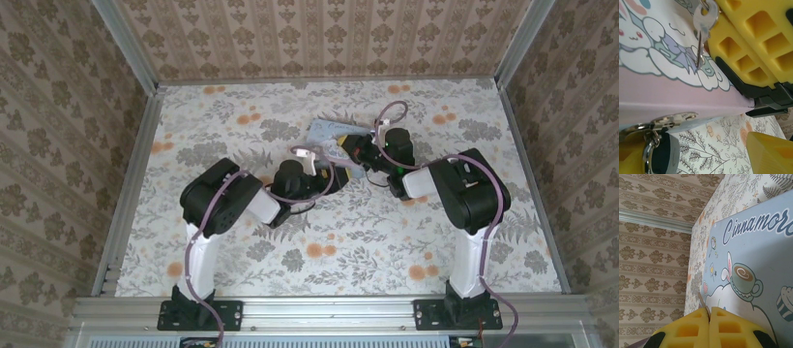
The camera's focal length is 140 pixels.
<question>What's the range from the camera to the small silver key @ (x=701, y=31) (inches)?</question>
<answer>2.6 inches</answer>
<question>Need to align with the small silver key @ (x=701, y=31): what's my horizontal and vertical correction (inches)?</question>
<answer>0.1 inches to the left, 2.6 inches up</answer>
